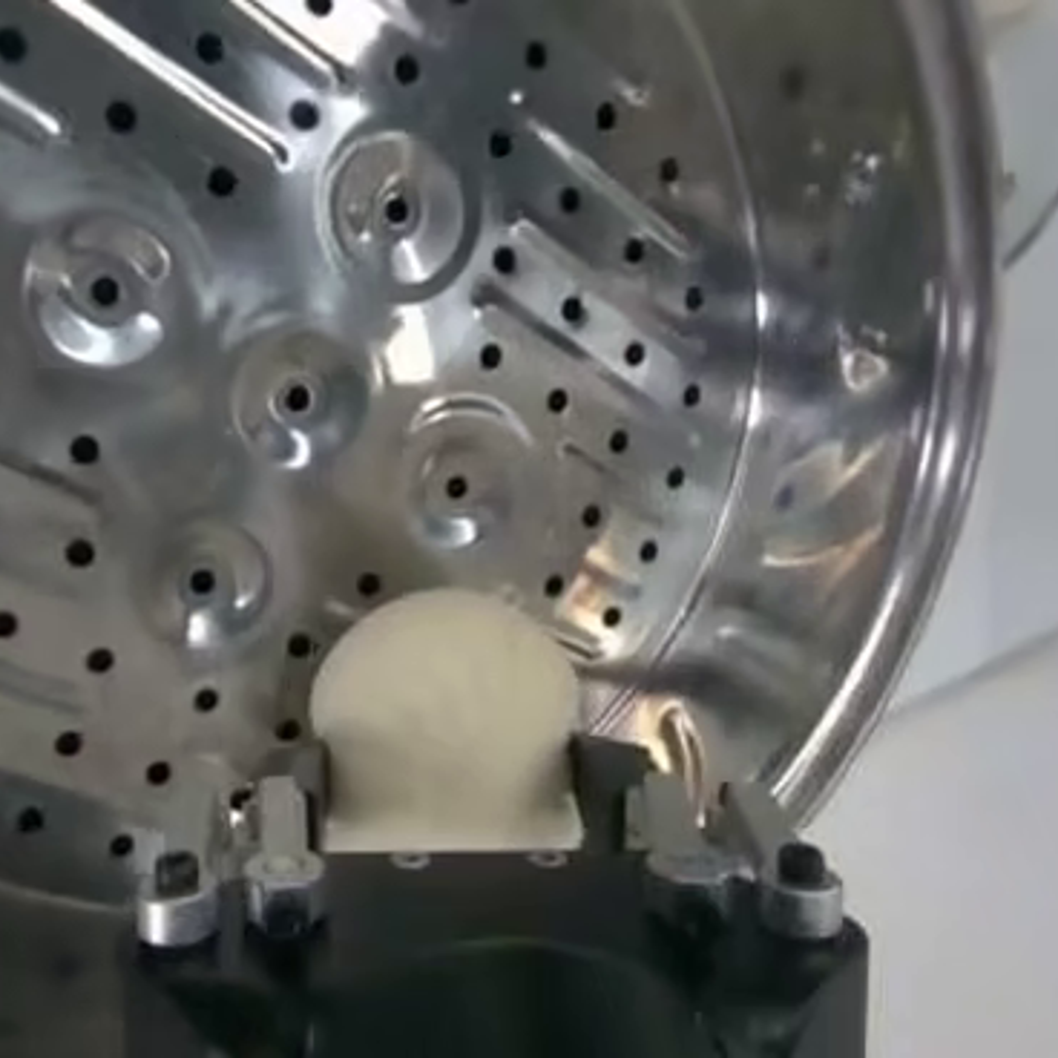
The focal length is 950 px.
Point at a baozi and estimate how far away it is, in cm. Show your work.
Position in the image: (441, 725)
Edge pixels: (312, 727), (579, 717)
Size in pixels = √((579 − 312)² + (727 − 717)²) = 267 px
Real size ≈ 6.7 cm
Depth = focal length × real size / size in pixels = 950 × 6.7 / 267 = 23.8 cm
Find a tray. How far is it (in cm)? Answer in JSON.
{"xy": [64, 375], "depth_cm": 21.3}
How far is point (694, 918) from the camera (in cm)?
15.1
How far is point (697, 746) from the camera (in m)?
0.279
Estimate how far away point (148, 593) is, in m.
0.234
